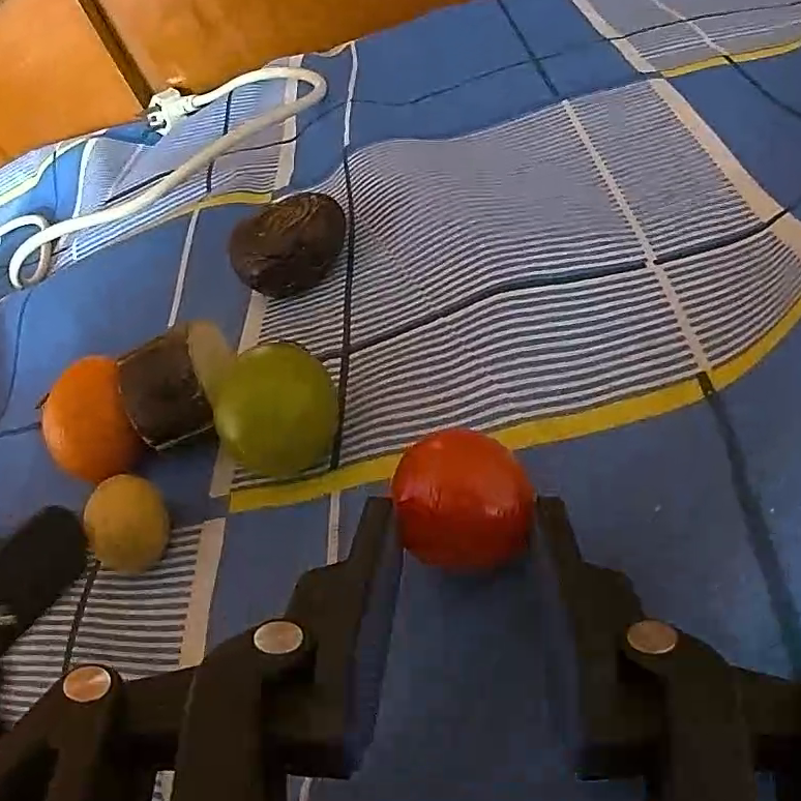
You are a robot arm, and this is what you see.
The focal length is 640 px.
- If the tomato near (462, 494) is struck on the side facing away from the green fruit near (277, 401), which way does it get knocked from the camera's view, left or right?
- left
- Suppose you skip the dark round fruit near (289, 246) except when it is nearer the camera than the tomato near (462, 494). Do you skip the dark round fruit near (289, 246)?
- yes
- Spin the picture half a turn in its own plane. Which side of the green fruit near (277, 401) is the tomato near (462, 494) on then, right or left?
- left
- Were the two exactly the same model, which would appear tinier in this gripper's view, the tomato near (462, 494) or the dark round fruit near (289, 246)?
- the dark round fruit
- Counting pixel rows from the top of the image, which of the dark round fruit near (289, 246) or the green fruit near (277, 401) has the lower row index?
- the dark round fruit
